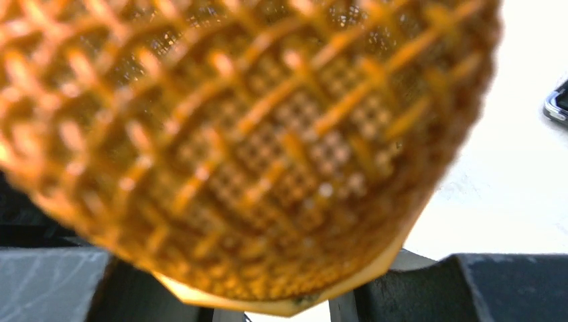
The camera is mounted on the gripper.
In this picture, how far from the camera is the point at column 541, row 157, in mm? 330 millimeters
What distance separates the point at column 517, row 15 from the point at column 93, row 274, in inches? 20.9 inches
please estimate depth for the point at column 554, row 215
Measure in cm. 31.0 centimeters
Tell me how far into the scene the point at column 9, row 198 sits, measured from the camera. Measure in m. 0.125 meters
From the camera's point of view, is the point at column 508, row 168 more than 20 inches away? Nope
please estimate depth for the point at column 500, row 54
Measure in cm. 38.5 centimeters
